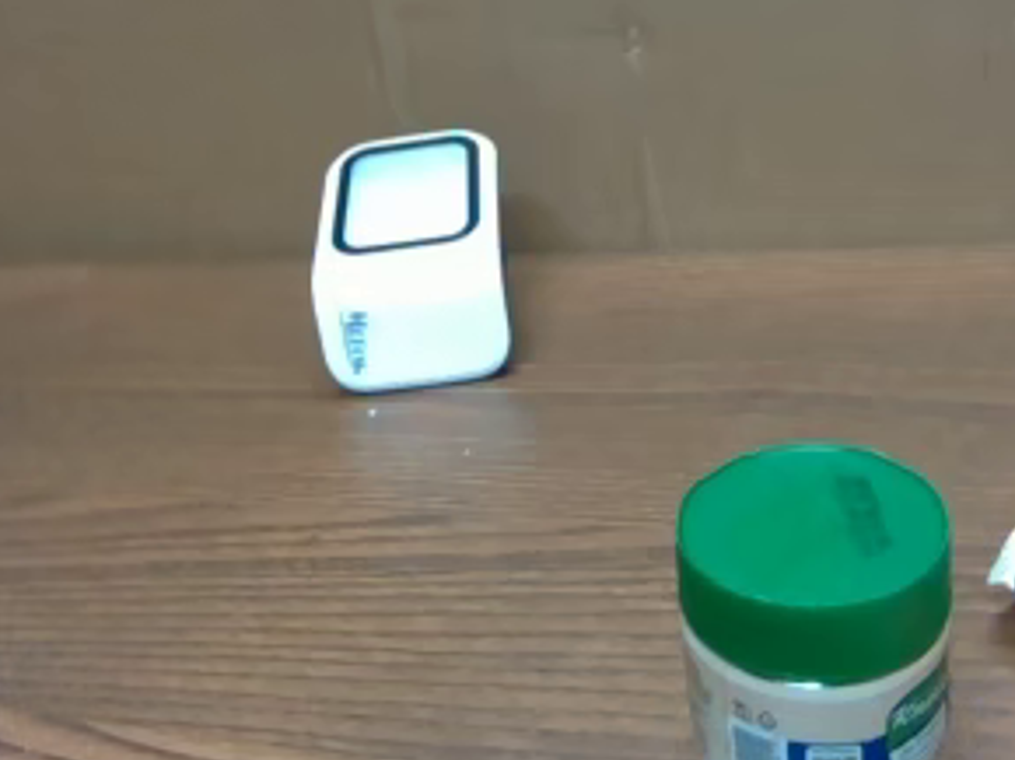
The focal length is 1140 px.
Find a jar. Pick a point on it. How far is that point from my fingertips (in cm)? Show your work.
Where the fingertips would meet: at (523, 731), depth ≈ 9.5 cm
Jar: at (810, 527), depth ≈ 27.4 cm
Forward = object depth − fingertip depth = 27.4 − 9.5 = 17.9 cm
Right of the fingertips ≈ 6.9 cm
Down from the fingertips ≈ 1.7 cm
Distance = √(forward² + right² + down²) = √(17.9² + 6.9² + 1.7²) = 19.3 cm
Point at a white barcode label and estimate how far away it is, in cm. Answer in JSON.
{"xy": [757, 754], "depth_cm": 27.3}
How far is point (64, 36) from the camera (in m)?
0.728
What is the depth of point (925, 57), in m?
0.566
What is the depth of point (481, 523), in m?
0.439
